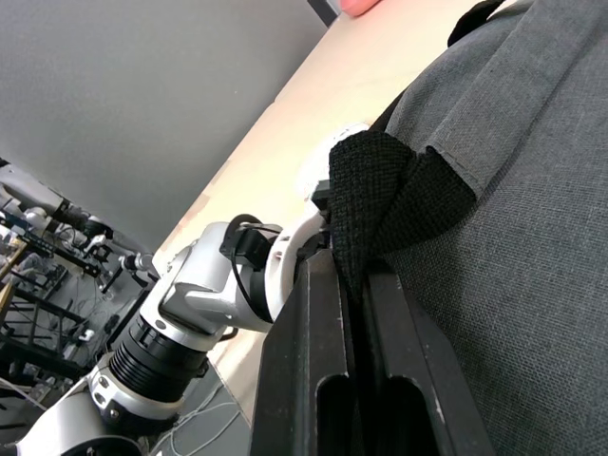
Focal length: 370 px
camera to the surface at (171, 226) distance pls Maybe 0.737 m.
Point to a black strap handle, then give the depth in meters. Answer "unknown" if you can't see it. (380, 199), 0.092 m
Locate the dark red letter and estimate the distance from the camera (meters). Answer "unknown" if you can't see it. unknown
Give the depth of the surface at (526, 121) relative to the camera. Close to 0.109 m.
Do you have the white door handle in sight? no
